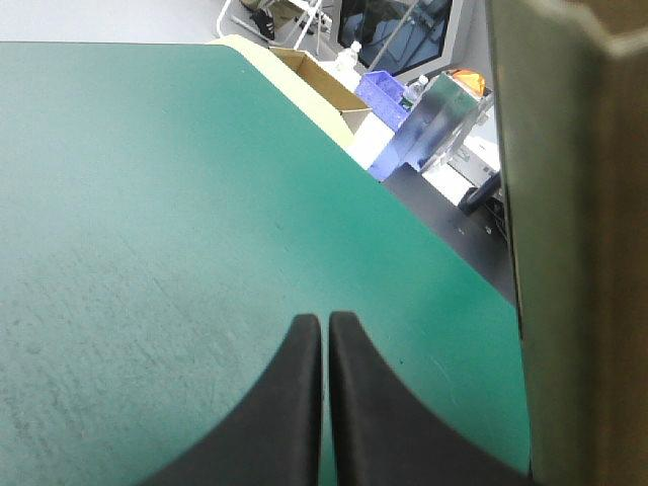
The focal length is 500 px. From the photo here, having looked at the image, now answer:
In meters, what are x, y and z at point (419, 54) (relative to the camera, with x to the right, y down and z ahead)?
(0.214, -0.352, 1.077)

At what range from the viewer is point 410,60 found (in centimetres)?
109.5

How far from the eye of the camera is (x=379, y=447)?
0.066 m

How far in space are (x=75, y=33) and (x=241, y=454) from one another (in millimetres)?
730

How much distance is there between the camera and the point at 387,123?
1.068m

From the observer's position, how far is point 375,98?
106.6 cm

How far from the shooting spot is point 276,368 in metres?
0.090

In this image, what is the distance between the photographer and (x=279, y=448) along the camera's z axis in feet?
0.217

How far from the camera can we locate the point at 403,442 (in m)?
0.067

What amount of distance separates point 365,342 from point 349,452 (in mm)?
32

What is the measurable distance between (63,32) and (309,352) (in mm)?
698

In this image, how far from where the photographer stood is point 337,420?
3.70 inches

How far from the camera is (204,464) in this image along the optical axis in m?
0.063

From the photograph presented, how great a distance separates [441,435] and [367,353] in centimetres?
2.7

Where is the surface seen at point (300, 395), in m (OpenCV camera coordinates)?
(-0.003, 0.029, 0.082)

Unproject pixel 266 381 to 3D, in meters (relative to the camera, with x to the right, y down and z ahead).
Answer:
(-0.009, 0.028, 0.086)

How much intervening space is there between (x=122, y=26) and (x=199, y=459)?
804 millimetres
